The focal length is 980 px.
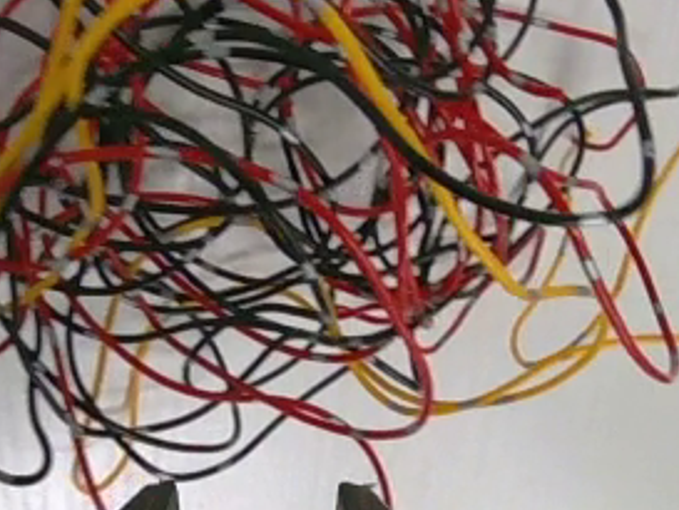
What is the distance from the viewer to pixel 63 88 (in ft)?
0.469

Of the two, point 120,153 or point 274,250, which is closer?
point 120,153

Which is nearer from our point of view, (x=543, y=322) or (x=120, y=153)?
(x=120, y=153)

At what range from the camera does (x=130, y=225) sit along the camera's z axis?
167mm

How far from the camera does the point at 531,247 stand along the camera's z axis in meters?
0.221

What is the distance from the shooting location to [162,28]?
158 mm

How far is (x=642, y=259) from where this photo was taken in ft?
0.772

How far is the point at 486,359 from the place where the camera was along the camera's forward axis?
0.231 meters

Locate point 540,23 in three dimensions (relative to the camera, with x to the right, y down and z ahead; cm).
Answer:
(3.7, -4.4, 19.7)

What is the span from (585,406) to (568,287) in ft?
0.143

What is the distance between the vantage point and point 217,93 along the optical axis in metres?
0.164

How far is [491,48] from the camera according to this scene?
191 mm

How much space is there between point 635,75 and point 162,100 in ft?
0.326

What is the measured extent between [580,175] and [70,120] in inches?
4.67

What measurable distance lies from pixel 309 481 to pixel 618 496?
4.14 inches

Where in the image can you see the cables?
(284, 153)

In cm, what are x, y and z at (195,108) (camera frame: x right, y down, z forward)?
(-2.6, -2.5, 17.0)

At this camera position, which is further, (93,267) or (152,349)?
(152,349)
